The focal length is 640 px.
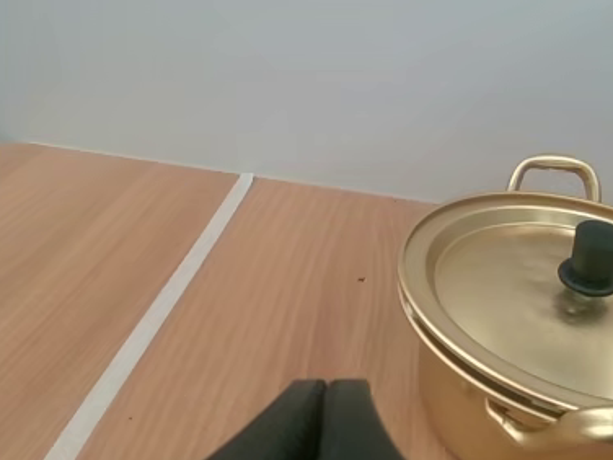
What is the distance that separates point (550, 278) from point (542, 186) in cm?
20.7

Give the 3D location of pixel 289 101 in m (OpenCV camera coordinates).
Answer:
(-0.011, -0.093, 0.476)

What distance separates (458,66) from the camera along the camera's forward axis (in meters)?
0.432

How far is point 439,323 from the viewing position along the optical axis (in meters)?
0.245

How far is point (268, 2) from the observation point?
1.457ft

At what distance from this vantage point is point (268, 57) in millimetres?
463

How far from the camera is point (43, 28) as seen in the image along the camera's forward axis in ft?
1.616

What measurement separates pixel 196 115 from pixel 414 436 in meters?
0.310

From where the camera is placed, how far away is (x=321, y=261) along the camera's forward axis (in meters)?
0.413

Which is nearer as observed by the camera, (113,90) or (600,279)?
(600,279)

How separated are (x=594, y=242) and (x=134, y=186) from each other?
13.48 inches

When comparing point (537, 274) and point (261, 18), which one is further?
point (261, 18)

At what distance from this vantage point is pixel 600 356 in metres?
0.229

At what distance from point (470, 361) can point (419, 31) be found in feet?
0.892

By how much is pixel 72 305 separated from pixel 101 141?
20.1cm

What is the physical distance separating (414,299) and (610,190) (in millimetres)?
270

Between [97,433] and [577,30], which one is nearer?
[97,433]

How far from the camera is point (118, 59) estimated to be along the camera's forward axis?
49.2 cm

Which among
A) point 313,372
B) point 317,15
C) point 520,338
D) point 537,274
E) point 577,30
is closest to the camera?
point 520,338

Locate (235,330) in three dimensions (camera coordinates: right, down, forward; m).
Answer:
(-0.037, 0.054, 0.350)

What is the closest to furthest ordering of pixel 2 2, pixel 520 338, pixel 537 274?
pixel 520 338
pixel 537 274
pixel 2 2

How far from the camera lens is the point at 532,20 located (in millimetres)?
406

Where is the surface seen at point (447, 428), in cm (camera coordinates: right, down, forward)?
(6.1, 8.7, 26.9)
